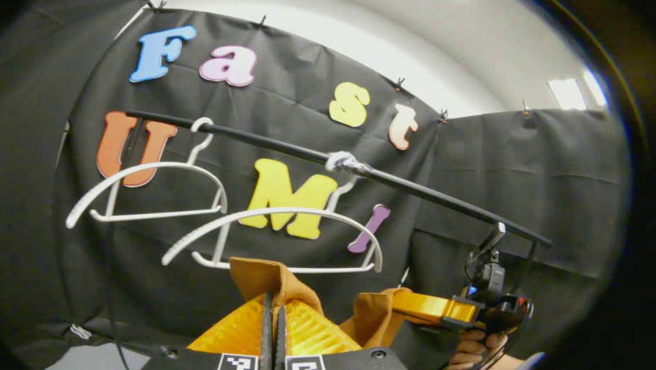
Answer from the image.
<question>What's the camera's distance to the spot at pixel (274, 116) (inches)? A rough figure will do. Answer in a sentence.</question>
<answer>It's about 31 inches away.</answer>
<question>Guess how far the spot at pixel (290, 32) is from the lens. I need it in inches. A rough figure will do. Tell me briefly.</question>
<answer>32 inches, roughly.</answer>
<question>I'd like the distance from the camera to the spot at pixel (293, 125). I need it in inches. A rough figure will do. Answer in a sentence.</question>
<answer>That's 33 inches.</answer>
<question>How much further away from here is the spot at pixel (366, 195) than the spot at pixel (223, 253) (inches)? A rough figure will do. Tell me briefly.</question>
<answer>Close to 9 inches.</answer>
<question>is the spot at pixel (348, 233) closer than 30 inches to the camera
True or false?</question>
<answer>False</answer>
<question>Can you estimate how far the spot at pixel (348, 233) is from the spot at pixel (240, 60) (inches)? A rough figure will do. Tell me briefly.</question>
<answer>Somewhere around 36 inches.</answer>
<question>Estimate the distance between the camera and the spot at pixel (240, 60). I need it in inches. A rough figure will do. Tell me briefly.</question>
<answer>Roughly 28 inches from the viewpoint.</answer>
